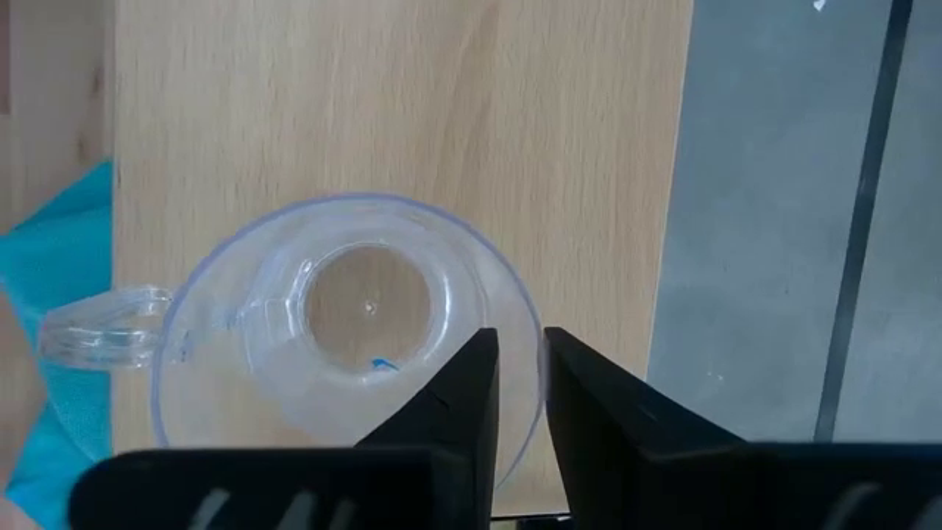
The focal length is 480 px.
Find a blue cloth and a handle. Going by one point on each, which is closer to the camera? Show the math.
Blue cloth: at (56, 248), depth ≈ 25.5 cm
Handle: at (99, 331), depth ≈ 14.4 cm
Comparison: 14.4 < 25.5
Closer: handle
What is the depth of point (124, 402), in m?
0.157
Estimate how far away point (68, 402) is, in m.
0.258
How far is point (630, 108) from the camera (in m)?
0.178
